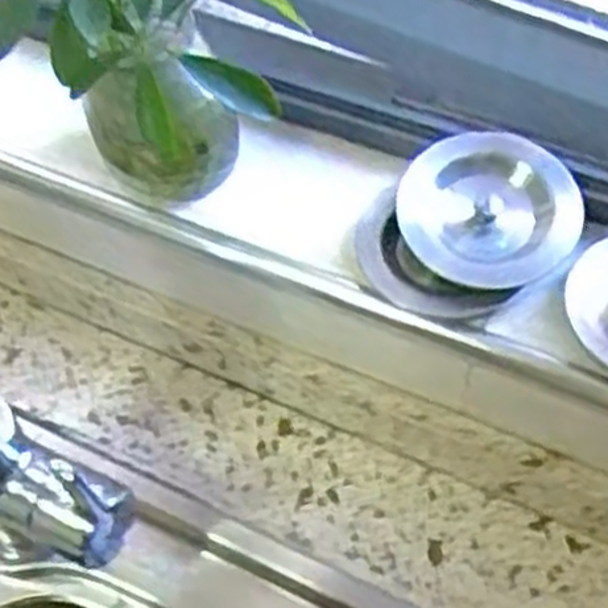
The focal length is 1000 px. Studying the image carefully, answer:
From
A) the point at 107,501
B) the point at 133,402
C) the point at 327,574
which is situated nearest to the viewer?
the point at 107,501

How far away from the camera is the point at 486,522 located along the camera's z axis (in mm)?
540

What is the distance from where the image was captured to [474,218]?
1.599 ft

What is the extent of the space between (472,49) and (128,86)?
19.5 centimetres

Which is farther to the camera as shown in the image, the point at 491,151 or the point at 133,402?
the point at 133,402

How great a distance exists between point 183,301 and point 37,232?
10.0 centimetres

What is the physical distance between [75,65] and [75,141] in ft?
0.33

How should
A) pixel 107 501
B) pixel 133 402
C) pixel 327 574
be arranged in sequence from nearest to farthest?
pixel 107 501, pixel 327 574, pixel 133 402

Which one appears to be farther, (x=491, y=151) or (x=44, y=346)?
(x=44, y=346)

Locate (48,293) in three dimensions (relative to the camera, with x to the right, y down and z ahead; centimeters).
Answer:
(-15.8, -0.7, 61.5)

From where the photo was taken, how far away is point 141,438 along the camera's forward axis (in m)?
0.57

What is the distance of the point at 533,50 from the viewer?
0.54 m

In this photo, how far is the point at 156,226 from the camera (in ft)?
1.76

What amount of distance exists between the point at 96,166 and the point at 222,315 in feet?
0.36

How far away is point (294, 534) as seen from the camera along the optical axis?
0.54m

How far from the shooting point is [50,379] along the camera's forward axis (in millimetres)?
598

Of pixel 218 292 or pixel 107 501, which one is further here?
pixel 218 292

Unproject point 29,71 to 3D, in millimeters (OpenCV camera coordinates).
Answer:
(-190, -161, 685)

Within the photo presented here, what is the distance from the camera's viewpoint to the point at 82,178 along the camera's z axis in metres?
0.54

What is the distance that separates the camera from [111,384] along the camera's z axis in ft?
1.95

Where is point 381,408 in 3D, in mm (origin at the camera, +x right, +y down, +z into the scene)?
(41, 55, 532)

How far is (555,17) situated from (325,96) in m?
0.13

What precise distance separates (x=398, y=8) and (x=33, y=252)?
25.9 centimetres
